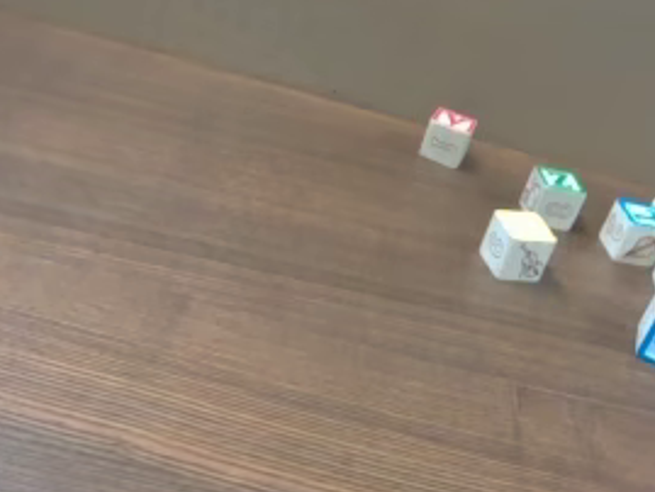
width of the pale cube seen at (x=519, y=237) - 0.039 m
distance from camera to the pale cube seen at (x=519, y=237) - 0.455 m
